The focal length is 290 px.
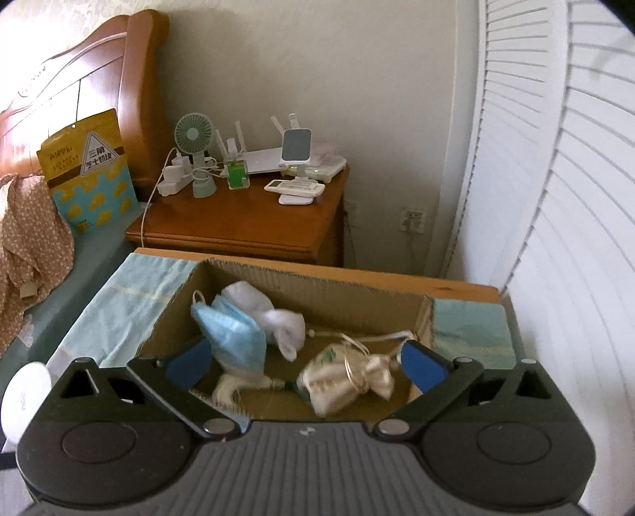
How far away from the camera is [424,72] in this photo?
574 millimetres

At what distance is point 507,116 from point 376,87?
1.195 feet

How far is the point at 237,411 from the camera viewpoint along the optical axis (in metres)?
0.186

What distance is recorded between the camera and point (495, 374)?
0.248ft

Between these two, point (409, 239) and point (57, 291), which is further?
point (409, 239)

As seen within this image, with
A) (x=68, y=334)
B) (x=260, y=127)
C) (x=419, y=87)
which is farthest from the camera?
(x=260, y=127)

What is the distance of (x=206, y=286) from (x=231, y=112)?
69.2cm

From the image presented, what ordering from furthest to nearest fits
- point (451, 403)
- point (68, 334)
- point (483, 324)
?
point (68, 334) → point (483, 324) → point (451, 403)

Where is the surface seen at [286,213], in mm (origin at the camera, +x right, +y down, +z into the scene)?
(-42, -124, 602)

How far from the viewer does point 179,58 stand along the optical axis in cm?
66.8

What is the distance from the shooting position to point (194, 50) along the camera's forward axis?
0.646 meters

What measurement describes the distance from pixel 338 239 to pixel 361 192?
0.533ft

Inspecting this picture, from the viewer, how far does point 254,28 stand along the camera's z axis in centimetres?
58.8

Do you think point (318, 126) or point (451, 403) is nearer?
point (451, 403)

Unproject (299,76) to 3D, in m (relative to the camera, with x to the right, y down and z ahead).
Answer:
(-0.021, -0.525, 0.666)

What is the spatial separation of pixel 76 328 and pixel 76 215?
49.3 centimetres

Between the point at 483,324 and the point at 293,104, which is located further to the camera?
the point at 293,104

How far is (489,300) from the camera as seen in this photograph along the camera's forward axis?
0.314 metres

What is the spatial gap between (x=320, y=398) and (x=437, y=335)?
14.6 cm

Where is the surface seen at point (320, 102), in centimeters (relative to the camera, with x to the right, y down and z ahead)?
(3.6, -46.0, 70.5)

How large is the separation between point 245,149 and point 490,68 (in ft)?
2.330

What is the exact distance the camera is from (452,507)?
31 millimetres

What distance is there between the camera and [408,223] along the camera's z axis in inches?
34.67
